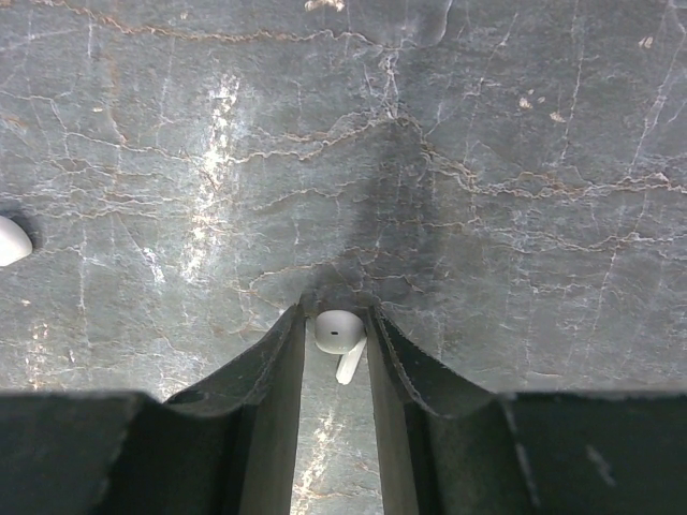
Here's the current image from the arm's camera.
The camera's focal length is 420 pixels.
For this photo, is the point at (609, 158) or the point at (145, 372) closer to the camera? point at (609, 158)
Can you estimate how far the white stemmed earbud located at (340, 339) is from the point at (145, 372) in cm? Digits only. 8.4
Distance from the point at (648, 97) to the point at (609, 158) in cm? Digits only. 1.9
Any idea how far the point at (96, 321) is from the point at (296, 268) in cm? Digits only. 8.3
